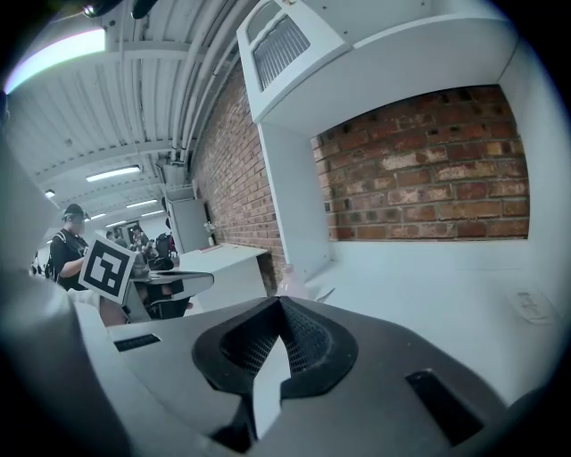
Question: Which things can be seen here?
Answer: There is a gripper, white furniture, brickwork, ceiling lights, pipes, a black-and-white square marker and people.

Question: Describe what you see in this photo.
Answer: This is a wide fisheye view of an indoor room, with a dark gripper at the bottom of the picture. White furniture and exposed brickwork fill the right side, while a person in a dark cap stands on the left. Long lights run along a pale ribbed ceiling.

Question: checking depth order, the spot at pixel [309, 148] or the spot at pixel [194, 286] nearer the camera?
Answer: spot at pixel [194, 286]

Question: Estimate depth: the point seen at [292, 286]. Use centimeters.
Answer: 32.7

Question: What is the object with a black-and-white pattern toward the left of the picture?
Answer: A square printed marker

